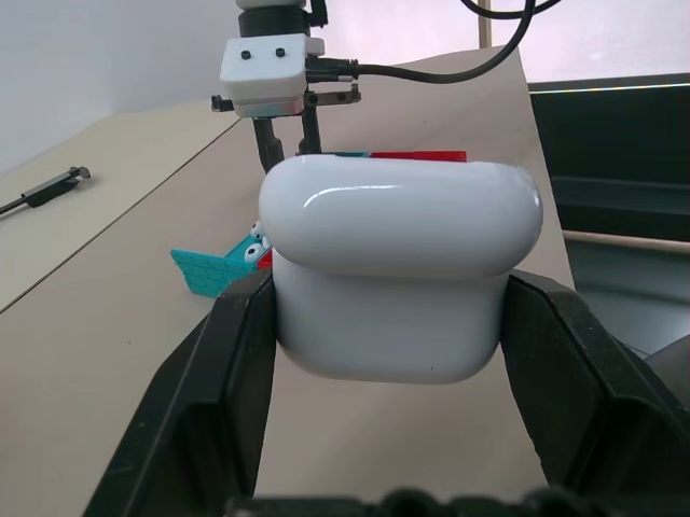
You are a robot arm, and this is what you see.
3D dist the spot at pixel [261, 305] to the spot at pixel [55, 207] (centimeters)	50.2
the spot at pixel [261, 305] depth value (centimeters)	8.3
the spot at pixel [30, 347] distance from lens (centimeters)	25.8
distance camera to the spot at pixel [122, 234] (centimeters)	37.1
